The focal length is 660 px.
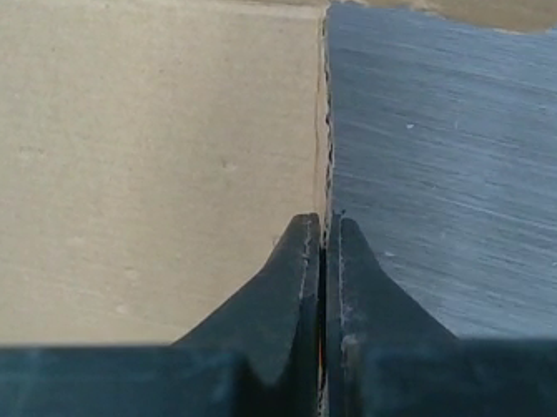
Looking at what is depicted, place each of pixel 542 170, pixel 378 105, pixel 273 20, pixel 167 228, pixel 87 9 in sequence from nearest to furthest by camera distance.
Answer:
pixel 273 20
pixel 87 9
pixel 167 228
pixel 542 170
pixel 378 105

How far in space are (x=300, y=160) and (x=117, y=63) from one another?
59 millimetres

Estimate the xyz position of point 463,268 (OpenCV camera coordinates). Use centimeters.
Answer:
(8.7, 2.8, 30.4)

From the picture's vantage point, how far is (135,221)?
209 millimetres

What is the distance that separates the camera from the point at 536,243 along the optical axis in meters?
0.30

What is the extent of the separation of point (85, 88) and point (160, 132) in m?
0.03

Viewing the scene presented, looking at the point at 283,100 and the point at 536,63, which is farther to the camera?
the point at 536,63

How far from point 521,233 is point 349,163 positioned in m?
0.09

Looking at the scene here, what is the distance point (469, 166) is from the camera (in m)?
0.31

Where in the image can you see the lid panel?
(59, 125)

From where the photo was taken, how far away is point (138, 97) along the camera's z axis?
186mm

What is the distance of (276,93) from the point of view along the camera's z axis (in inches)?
6.55

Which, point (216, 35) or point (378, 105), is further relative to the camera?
point (378, 105)

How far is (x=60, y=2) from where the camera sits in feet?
0.59

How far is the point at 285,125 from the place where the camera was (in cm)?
17.0

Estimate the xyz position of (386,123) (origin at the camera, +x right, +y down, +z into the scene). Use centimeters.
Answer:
(5.5, -4.3, 32.4)

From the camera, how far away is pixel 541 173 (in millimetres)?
302

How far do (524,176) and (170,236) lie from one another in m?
0.18
